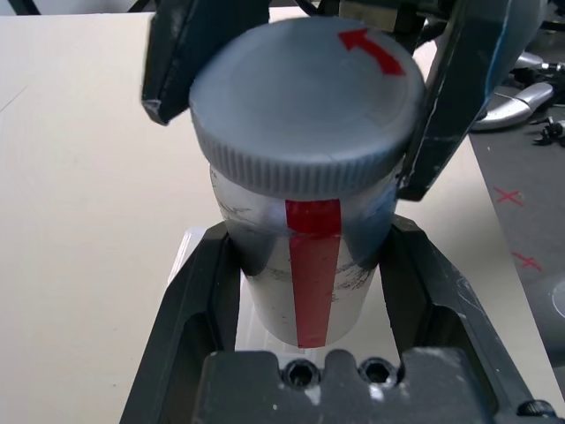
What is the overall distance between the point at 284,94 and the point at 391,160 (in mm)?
26

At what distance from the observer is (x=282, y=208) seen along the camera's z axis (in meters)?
0.08

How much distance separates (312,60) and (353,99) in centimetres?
1.5

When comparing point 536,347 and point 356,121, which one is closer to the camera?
point 356,121

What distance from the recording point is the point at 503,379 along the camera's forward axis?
0.206 ft

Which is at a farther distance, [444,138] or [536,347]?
[536,347]

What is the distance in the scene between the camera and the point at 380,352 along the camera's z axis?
243 mm

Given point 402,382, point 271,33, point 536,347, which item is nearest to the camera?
point 402,382

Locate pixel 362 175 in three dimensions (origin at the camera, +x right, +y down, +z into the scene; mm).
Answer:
(15, -8, 68)

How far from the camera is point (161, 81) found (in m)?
0.08

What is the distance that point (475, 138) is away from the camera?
1.36 metres

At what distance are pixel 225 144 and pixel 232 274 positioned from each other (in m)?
0.05

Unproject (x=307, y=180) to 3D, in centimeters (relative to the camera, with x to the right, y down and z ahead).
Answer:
(0.5, -0.6, 6.8)

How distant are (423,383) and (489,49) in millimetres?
63

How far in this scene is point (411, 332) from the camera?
0.280 feet

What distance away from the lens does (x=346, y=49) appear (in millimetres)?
79

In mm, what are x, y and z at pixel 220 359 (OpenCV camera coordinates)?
(-12, 27, 64)

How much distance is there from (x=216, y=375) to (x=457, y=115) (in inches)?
2.64

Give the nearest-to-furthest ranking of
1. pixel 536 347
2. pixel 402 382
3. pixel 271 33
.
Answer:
pixel 402 382 < pixel 271 33 < pixel 536 347

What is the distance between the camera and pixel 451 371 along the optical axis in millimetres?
62

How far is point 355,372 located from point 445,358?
18 mm

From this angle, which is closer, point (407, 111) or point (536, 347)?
point (407, 111)

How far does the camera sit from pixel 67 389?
0.768 ft
